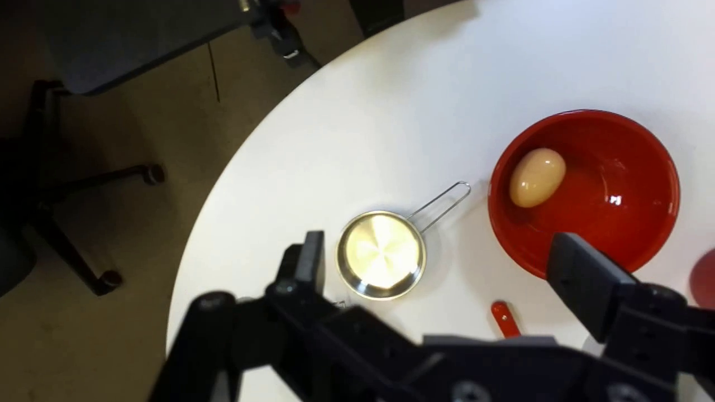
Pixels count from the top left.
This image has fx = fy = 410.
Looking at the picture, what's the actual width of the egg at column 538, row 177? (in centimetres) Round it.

It's about 5 centimetres across.

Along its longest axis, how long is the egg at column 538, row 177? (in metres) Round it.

I'd guess 0.07 metres.

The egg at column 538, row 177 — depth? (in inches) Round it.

Looks like 16 inches.

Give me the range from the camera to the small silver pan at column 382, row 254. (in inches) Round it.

The camera is 19 inches from the small silver pan at column 382, row 254.

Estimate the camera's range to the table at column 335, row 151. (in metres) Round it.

Maybe 0.48 metres.

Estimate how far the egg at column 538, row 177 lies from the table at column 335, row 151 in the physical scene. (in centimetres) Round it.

The distance is about 22 centimetres.

